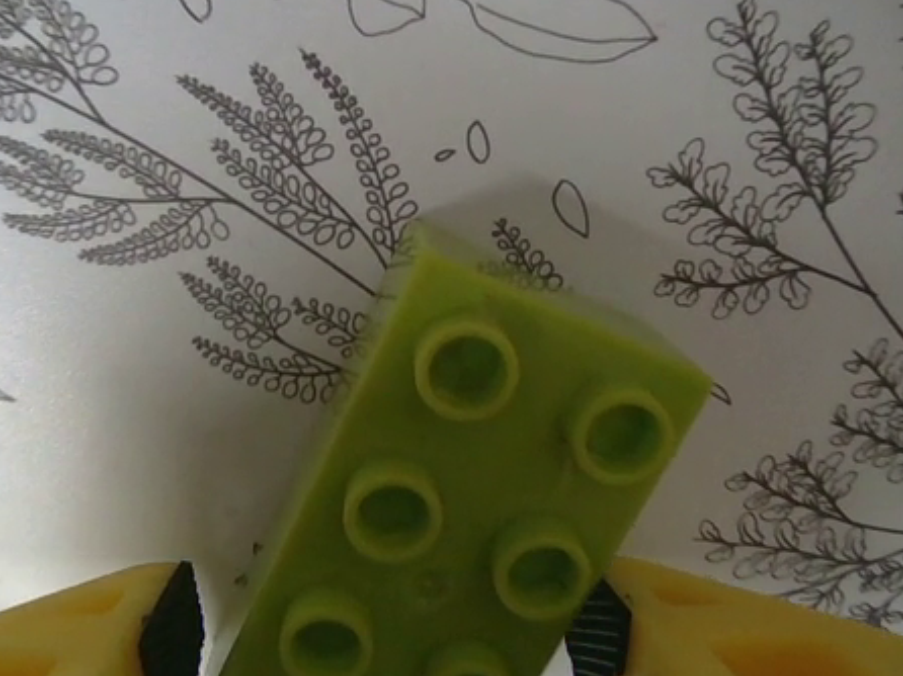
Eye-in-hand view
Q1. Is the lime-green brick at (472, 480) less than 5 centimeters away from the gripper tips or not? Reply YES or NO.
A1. YES

